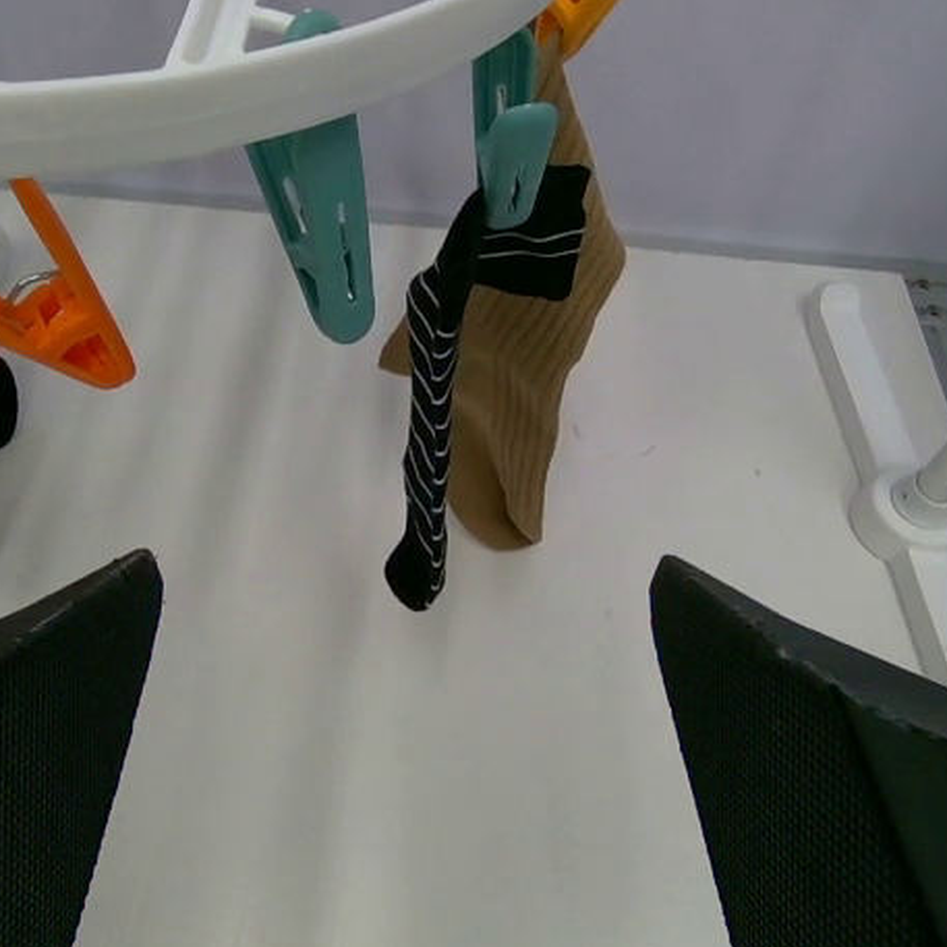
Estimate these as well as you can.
Input: With the orange clip at (63, 328) as the reference, is the black-white striped sock at (440, 291) to its left or right in the image?
Output: Right.
Input: The tan sock at (523, 342): which way does the orange clip at (63, 328) have to move to get there, right or left?
Output: Right.
Input: Imagine the robot picked up the tan sock at (523, 342) and placed it at the orange clip at (63, 328). Would it have moved the object closer to the camera or farther from the camera?
Output: Closer.
